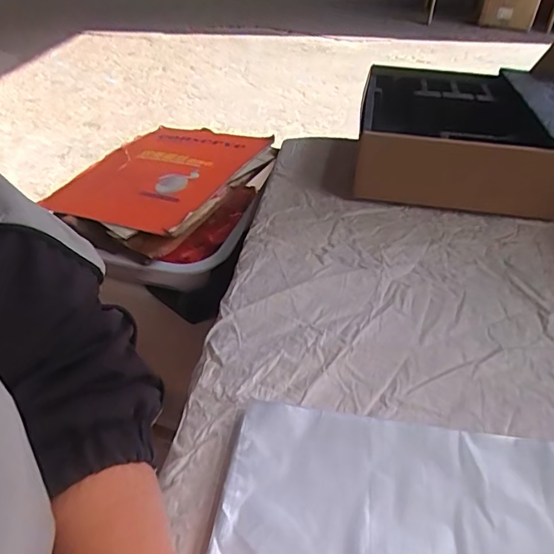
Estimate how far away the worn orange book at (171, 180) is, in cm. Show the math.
Edge pixels: (40, 204), (273, 137)
Actual size ≈ 38.3 cm
Size in pixels = √((273 − 40)² + (204 − 137)²) = 242 px
Focal length ≈ 480 px
Distance = focal length × actual size / size in pixels = 480 × 38.3 / 242 = 76.0 cm
